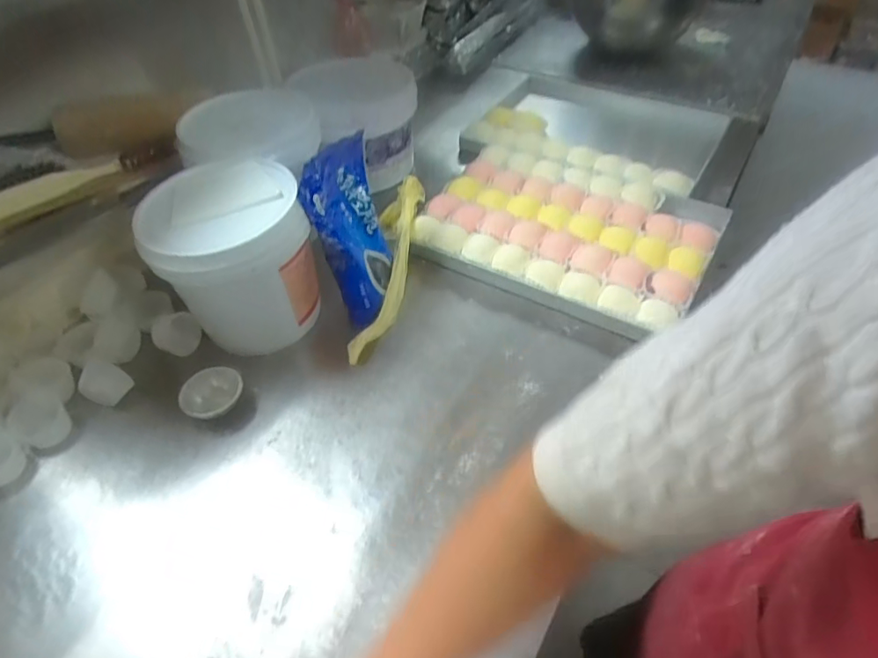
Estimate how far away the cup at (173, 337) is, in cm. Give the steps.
Endpoints: (150, 334), (201, 334)
Real span ≈ 6.9 cm
Span in pixels = 201 - 150 = 51 px
Focal length ≈ 550 px
Distance from the camera = focal length · real span / span in pixels = 550 · 6.9 / 51 = 74.4 cm
